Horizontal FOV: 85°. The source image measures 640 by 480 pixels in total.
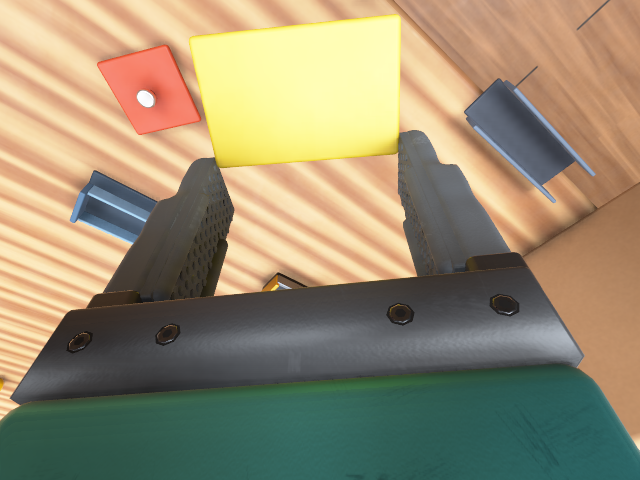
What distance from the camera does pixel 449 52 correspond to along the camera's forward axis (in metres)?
1.104

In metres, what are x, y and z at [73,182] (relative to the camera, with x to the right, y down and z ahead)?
(-0.360, -0.084, 0.510)

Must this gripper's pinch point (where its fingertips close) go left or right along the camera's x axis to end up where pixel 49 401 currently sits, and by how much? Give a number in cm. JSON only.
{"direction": "left", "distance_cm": 4.1}

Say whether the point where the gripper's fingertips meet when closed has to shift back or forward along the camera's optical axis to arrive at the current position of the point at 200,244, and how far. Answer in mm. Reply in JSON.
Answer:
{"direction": "back", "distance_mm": 30}

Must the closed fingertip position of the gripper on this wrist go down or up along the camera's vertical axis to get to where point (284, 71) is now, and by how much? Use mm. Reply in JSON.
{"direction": "up", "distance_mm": 33}

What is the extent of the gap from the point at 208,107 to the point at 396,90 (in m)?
0.071

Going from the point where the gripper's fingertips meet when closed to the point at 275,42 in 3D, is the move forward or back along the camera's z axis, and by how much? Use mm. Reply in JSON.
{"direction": "back", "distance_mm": 28}

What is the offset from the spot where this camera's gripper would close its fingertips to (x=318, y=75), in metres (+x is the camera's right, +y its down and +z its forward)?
(0.004, -0.031, -0.024)

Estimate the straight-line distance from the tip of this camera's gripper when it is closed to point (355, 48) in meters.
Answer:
0.051

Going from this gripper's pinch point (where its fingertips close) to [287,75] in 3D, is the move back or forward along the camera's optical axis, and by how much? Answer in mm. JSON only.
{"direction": "back", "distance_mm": 24}

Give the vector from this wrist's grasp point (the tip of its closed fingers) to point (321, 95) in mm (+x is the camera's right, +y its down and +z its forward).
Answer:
(5, -25, -21)

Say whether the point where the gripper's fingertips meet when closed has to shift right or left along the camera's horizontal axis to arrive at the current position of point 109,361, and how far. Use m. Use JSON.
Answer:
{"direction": "left", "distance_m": 0.034}

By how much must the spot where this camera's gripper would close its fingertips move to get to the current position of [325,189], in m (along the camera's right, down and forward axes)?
(0.012, -0.047, 0.368)

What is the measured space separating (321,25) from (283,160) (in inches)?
1.94

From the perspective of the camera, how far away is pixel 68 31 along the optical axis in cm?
38.4

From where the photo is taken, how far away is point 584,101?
3.954ft

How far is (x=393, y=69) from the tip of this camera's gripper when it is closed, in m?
0.052

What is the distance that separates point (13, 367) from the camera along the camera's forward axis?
855mm

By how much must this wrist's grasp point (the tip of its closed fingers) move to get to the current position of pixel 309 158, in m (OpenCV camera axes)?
(0.000, -0.004, -0.010)

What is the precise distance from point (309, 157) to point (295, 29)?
0.044 m
